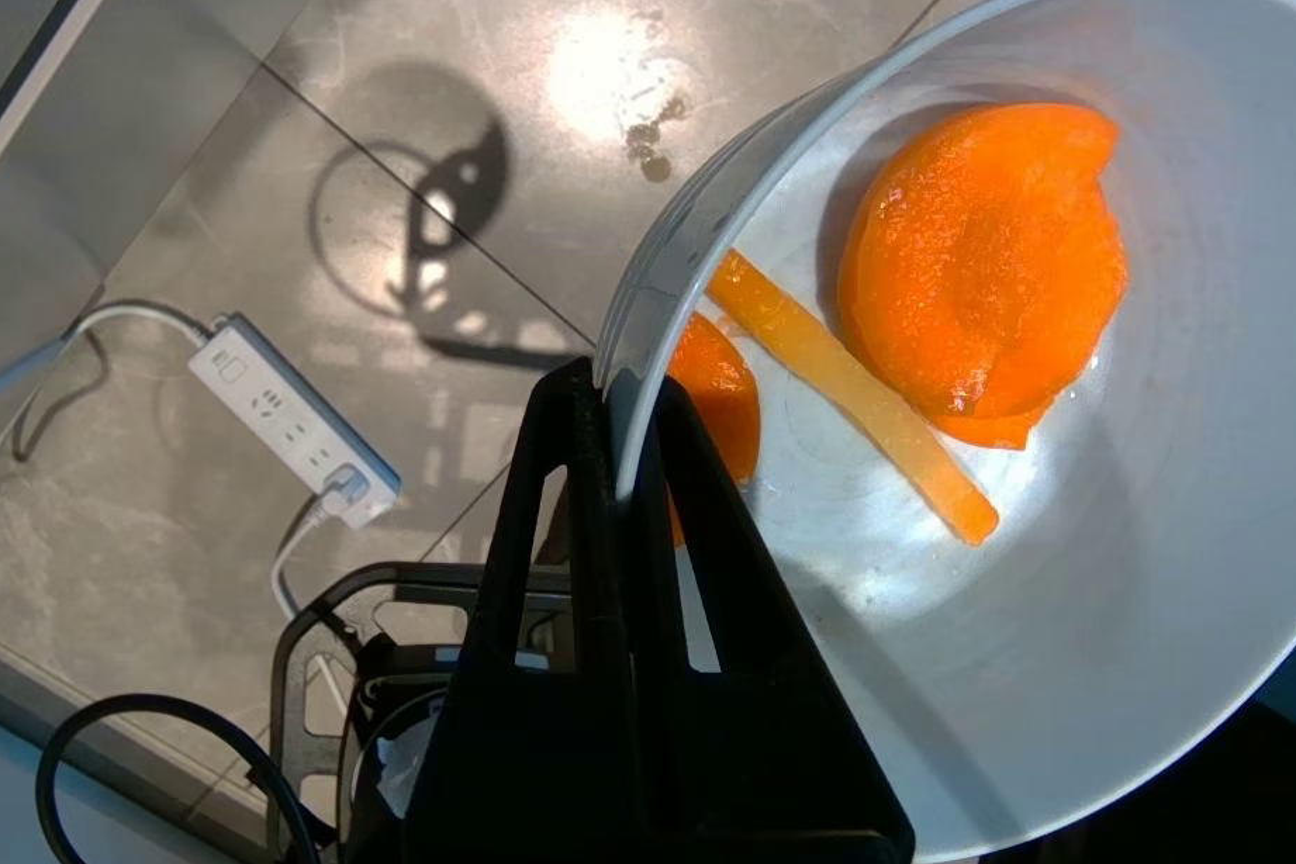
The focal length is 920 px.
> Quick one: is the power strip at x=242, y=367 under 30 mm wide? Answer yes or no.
no
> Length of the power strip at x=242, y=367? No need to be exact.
approx. 210 mm
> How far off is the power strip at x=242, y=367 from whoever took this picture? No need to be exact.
approx. 780 mm
